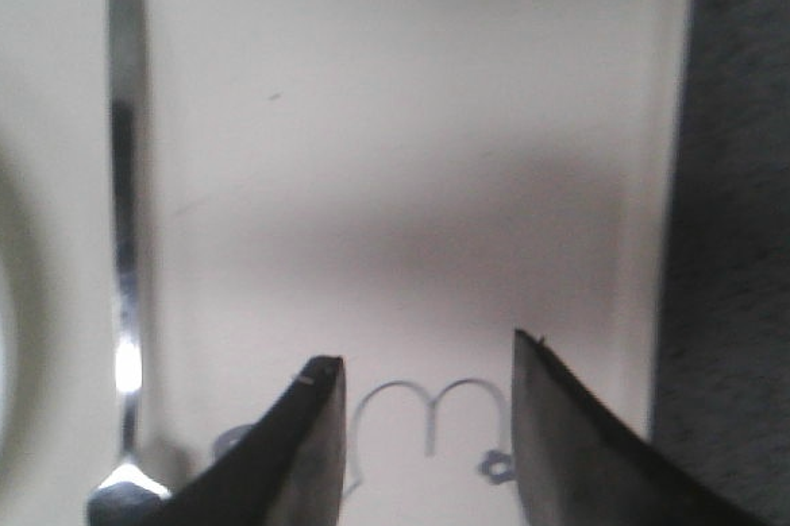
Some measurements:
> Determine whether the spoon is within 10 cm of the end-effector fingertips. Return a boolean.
False
